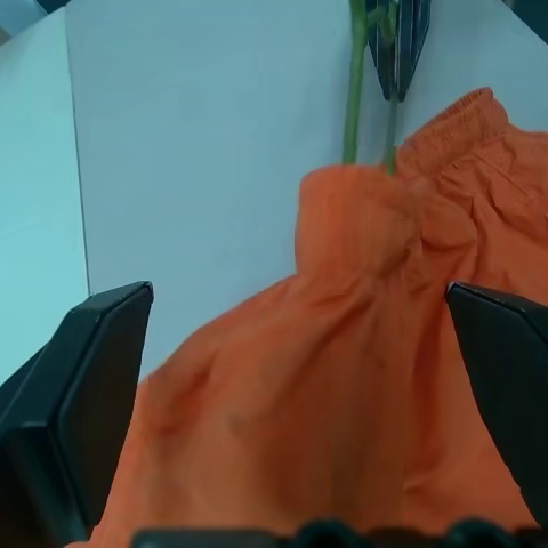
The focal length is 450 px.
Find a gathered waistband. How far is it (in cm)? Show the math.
Pixel: (475, 119)
Opposite edges: (398, 163), (500, 104)
Size in the image = sqrt((500 - 398)**2 + (163 - 104)**2) = 118 px
Actual size ~ 6.4 cm
Distance = focal length * actual size / size in the image = 450 * 6.4 / 118 = 24.4 cm
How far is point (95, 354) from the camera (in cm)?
7.0
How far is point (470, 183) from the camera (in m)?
0.25
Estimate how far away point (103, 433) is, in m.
0.07
